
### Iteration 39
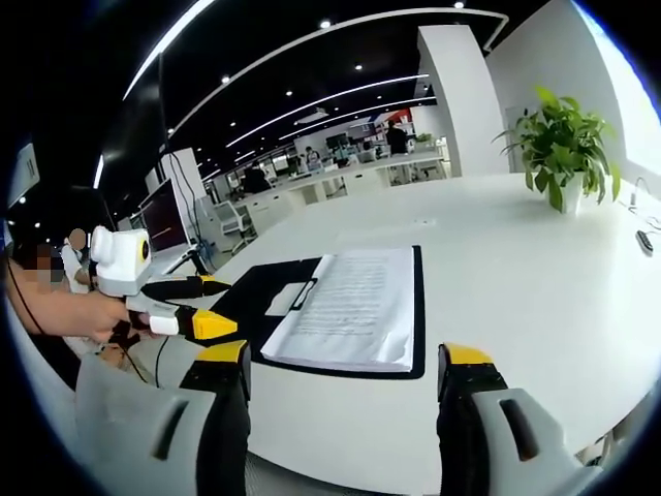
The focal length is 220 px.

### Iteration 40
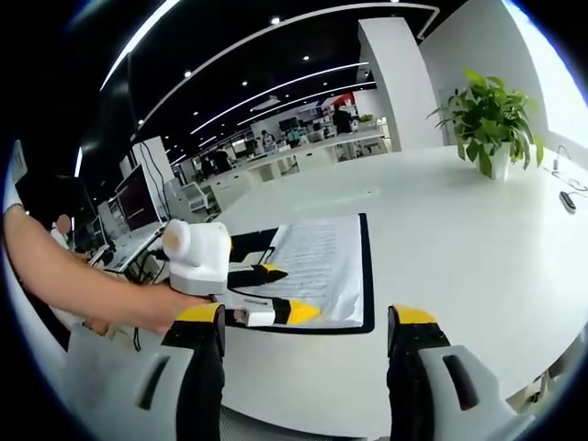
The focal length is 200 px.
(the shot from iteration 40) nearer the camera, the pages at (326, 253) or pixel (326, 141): The pages at (326, 253)
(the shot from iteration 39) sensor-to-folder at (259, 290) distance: 19.4 inches
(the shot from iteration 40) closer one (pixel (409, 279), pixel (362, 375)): Pixel (362, 375)
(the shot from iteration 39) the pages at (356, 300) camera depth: 13.7 inches
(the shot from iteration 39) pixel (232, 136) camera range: 178.4 inches
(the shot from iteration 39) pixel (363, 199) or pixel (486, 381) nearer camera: Pixel (486, 381)
